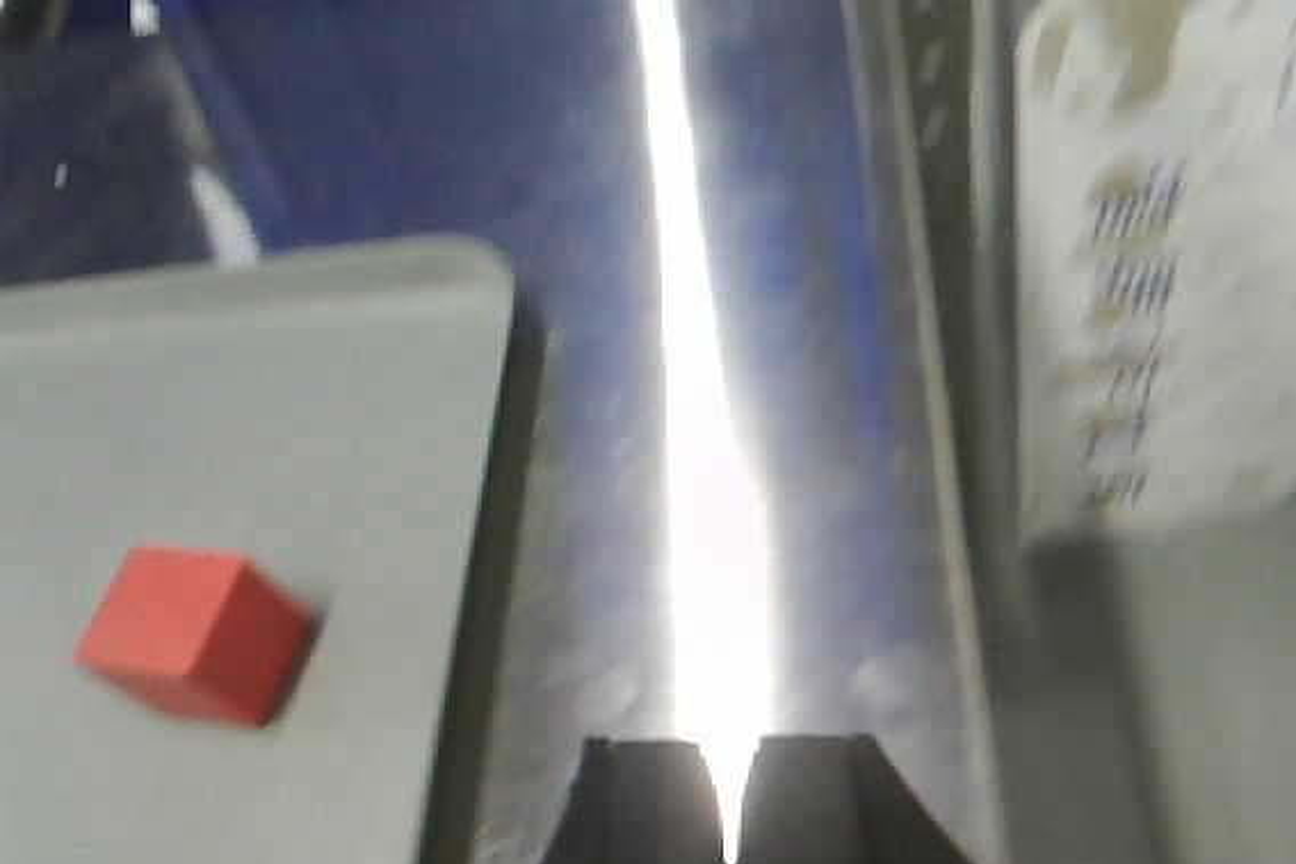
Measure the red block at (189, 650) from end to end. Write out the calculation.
Physical size ≈ 4.8 cm
Edges: (159, 710), (237, 555)
Apparent size = √((237 − 159)² + (710 − 555)²) = 174 px
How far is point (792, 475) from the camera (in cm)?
33.4
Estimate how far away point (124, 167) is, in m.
0.49
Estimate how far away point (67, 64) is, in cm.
54.1
